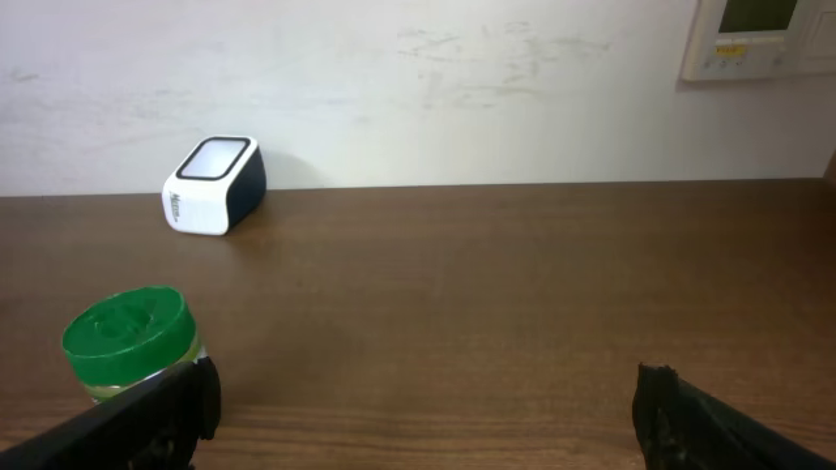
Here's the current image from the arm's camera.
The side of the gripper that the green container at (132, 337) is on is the left.
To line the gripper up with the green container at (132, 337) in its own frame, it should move 0.16 m to the left and 0.08 m down.
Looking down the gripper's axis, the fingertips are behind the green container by 0.12 m.
